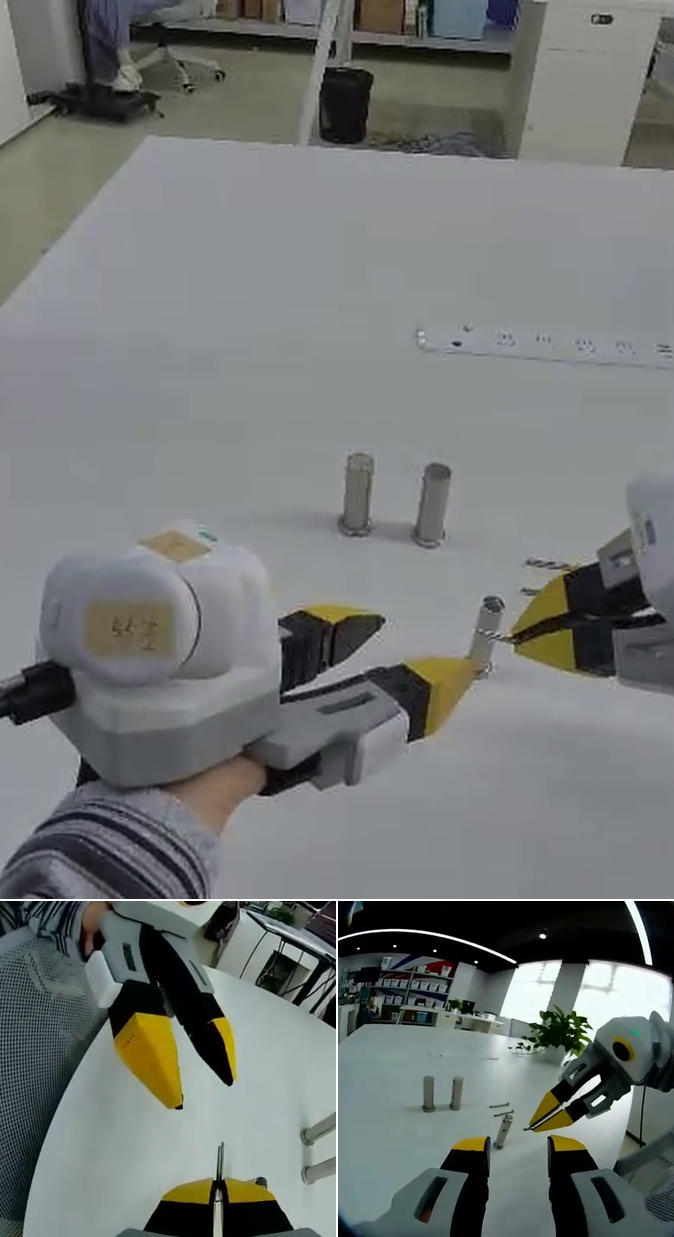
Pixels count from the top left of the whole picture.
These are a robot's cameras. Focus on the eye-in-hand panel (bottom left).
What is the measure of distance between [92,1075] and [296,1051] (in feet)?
1.128

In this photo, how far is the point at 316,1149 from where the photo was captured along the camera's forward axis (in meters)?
0.217

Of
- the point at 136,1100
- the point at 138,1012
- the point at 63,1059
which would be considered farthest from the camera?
the point at 63,1059

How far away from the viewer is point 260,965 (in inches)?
65.22

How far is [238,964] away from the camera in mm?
1760

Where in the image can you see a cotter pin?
[221,1163]

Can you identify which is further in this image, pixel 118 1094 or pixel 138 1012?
pixel 118 1094

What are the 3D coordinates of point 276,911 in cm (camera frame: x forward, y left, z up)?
(210.8, -139.8, 234.9)

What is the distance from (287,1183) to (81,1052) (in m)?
0.307

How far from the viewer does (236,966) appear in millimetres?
1793

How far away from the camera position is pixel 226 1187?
0.305 feet

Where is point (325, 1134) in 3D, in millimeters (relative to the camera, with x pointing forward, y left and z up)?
(195, -189, -78)

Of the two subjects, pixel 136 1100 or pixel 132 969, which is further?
pixel 136 1100

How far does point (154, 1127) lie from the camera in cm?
20.4

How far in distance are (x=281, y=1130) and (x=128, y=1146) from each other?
0.183 meters

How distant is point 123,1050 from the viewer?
0.337 feet

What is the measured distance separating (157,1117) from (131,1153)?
0.153ft

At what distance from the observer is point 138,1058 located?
100 mm
